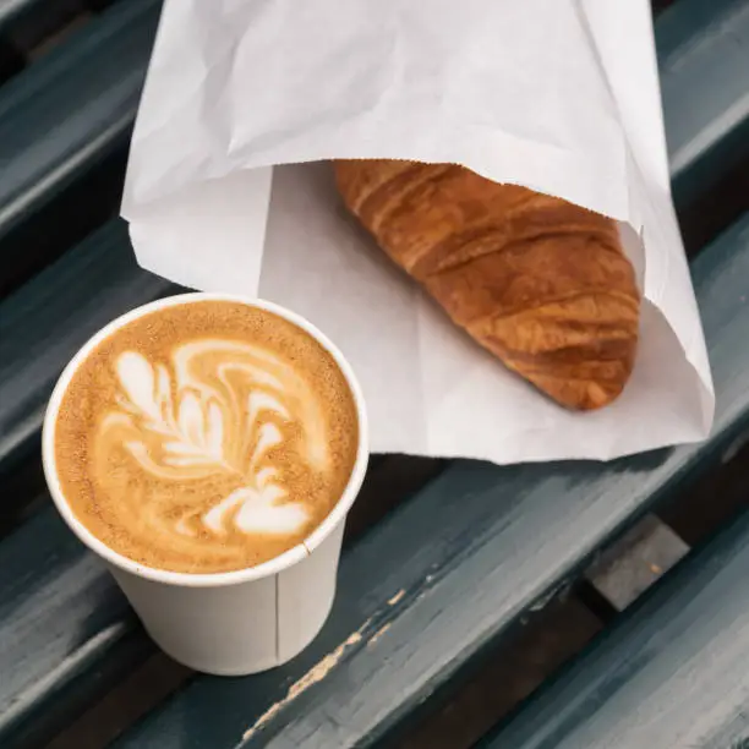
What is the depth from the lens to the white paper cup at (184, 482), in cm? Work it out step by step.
Edges: (204, 293), (204, 672)
True size across the view: about 10.7 cm
Size in the image = 672 - 293 = 379 px
Focal length: about 2120 px
Distance = focal length * true size / size in the image = 2120 * 10.7 / 379 = 59.9 cm
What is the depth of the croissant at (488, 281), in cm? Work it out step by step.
Edges: (335, 162), (620, 394)
True size across the view: about 11.7 cm
Size in the image = sqrt((620 - 335)^2 + (394 - 162)^2) = 367 px
Distance = focal length * true size / size in the image = 2120 * 11.7 / 367 = 67.6 cm
